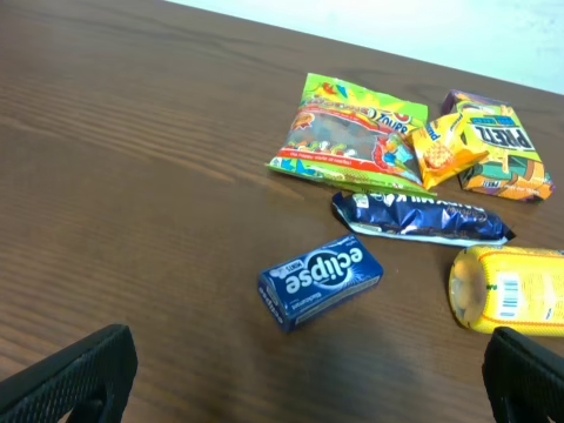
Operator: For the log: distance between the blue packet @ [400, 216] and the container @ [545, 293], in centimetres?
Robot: 11.0 cm
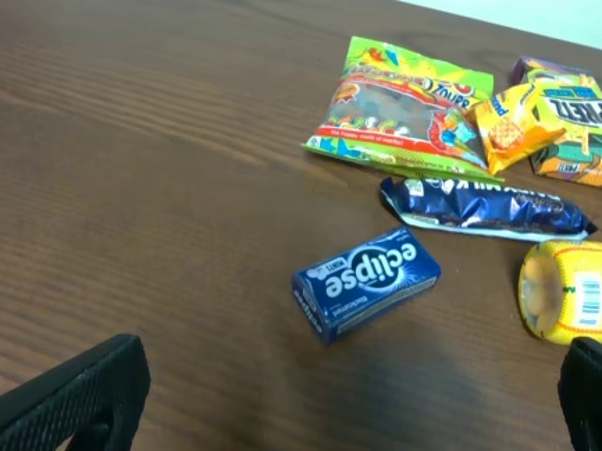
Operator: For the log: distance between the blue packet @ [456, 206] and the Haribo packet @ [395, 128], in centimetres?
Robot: 7.9 cm
